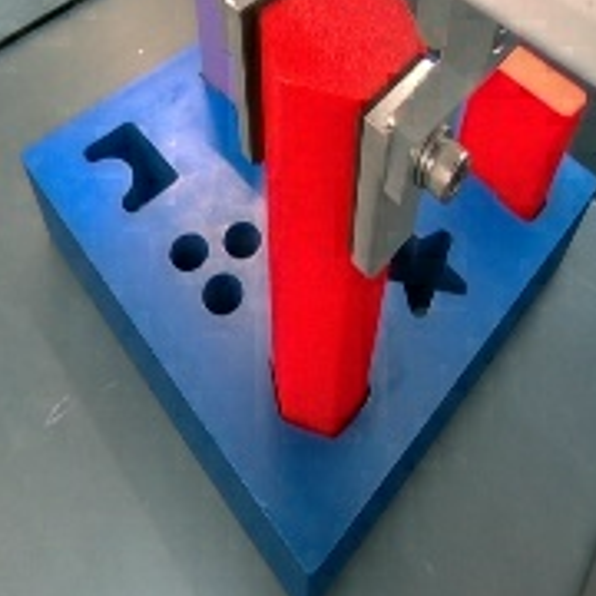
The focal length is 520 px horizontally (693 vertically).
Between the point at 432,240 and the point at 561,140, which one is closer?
the point at 561,140

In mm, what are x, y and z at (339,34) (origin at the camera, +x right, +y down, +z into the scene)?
(10, -49, 127)

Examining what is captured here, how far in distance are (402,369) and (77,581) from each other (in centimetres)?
16.0

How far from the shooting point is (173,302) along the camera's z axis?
0.238m

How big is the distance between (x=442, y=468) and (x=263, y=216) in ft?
0.431

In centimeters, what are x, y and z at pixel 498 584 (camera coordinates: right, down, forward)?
(9.1, 9.8, 23.5)

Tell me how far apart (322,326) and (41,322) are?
19.5cm

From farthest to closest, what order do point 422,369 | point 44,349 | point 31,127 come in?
point 31,127, point 44,349, point 422,369

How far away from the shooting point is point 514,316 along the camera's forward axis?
274 millimetres

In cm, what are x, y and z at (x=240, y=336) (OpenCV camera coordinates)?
(-2.6, 1.3, 23.1)

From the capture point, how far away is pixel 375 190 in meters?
0.123

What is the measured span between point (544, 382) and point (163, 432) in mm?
206

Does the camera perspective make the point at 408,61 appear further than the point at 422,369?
No

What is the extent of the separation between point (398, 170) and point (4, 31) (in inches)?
16.38

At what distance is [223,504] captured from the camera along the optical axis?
0.247m

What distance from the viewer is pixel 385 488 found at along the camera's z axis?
21.9 centimetres

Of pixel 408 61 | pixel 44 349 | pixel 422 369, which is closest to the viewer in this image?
pixel 408 61

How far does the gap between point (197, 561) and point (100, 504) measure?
2.02 inches

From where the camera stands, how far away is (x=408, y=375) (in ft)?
0.739

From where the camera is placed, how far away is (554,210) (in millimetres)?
274

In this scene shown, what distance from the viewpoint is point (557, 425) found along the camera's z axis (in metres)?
0.273

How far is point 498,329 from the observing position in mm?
246

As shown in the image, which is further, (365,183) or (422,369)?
(422,369)
